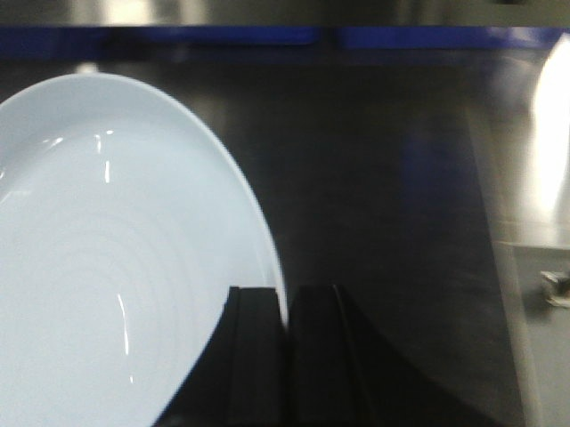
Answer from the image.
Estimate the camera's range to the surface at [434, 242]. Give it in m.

Roughly 0.310 m

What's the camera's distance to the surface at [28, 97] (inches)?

Roughly 6.5 in

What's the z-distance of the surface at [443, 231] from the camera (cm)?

Roughly 31.3 cm

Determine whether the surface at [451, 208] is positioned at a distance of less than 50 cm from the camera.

Yes

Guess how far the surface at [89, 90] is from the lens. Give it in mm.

Roughly 163 mm

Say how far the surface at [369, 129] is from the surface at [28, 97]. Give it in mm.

Roughly 253 mm

